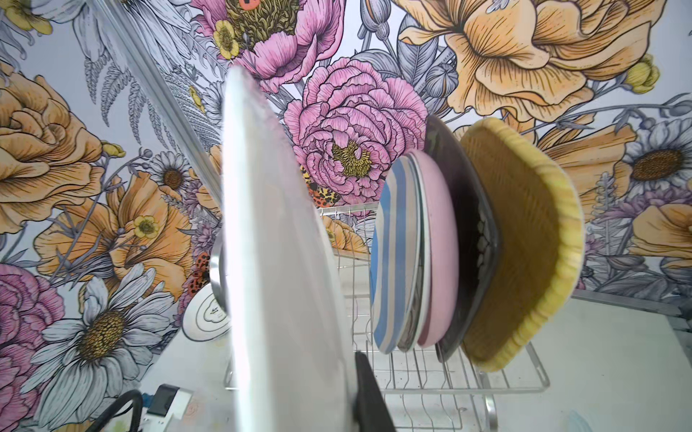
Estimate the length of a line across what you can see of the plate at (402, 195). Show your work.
Physical span ~ 18.4 cm
Edge pixels: (385, 353), (406, 155)
Span in the image = sqrt((406 - 385)**2 + (353 - 155)**2) = 199 px
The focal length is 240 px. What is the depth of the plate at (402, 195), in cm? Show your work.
Depth = focal length * physical span / span in the image = 240 * 18.4 / 199 = 22.2 cm
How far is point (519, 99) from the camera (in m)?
0.390
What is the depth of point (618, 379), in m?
0.443
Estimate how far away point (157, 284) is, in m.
0.658
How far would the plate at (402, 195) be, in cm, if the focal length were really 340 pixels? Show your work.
Depth = focal length * physical span / span in the image = 340 * 18.4 / 199 = 31.4 cm
